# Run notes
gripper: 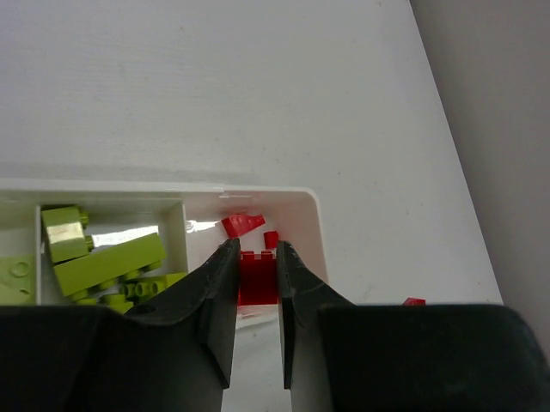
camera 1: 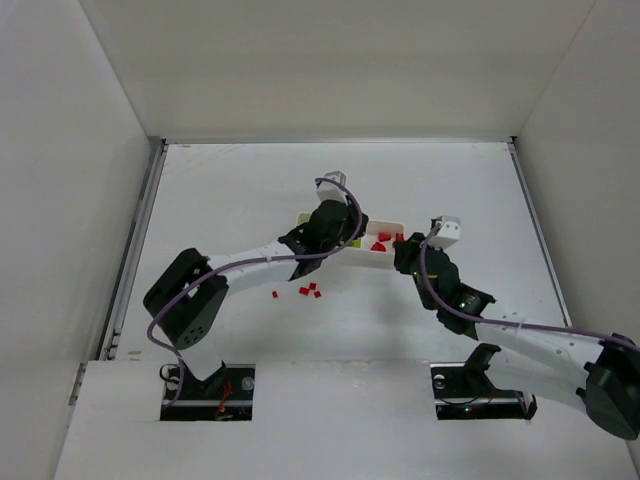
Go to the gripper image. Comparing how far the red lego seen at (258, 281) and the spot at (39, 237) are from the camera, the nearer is the red lego seen at (258, 281).
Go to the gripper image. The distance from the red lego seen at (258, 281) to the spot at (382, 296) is 0.288m.
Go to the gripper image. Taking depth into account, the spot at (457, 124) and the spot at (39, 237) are 0.623m apart.
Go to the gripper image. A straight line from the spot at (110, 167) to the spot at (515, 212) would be 0.586m long.
